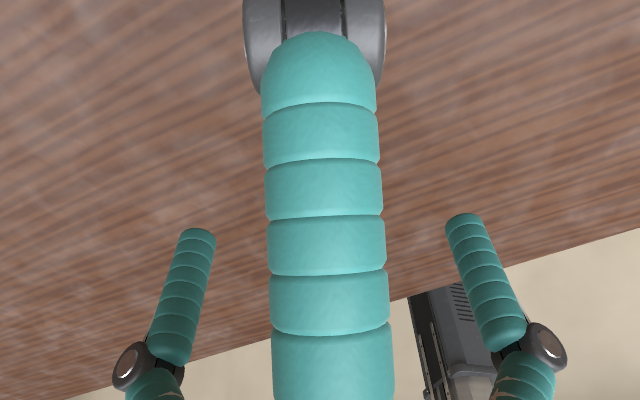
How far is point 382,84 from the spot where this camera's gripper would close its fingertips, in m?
0.252

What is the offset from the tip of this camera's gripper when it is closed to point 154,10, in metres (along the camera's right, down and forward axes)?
(-0.130, -0.137, 0.178)

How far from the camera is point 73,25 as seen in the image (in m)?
0.316

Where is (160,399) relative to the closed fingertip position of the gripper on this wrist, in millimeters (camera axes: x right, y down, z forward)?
(-43, 61, -29)

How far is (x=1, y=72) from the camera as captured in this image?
342 millimetres

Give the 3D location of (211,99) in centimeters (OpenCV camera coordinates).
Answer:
(-9.9, -9.2, 36.6)

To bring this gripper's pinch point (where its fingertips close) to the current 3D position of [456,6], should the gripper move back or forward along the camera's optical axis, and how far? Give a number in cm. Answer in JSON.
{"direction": "forward", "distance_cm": 18.2}

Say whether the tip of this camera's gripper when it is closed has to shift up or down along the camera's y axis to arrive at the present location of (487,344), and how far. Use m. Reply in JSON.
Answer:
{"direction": "down", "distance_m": 0.052}

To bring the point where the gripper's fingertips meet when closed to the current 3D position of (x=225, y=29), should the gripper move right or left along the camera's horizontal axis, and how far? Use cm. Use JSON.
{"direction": "left", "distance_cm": 7.8}

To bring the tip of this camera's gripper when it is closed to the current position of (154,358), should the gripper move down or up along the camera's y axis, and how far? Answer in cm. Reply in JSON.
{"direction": "down", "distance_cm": 5.6}

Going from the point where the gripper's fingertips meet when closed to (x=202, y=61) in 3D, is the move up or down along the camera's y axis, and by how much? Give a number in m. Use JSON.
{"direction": "up", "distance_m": 0.108}

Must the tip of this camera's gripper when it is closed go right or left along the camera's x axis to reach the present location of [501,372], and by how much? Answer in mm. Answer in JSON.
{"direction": "right", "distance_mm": 48}

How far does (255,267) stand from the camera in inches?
21.57

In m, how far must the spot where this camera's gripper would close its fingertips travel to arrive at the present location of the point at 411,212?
0.364

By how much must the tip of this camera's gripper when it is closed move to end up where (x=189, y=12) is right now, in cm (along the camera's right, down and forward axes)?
(-10.4, -13.7, 17.9)

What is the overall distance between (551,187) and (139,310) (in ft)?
1.956

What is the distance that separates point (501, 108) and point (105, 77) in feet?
1.186

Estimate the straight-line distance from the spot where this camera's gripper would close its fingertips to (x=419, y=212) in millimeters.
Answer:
367

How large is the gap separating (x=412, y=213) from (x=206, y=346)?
0.457 meters

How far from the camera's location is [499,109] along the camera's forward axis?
0.381m
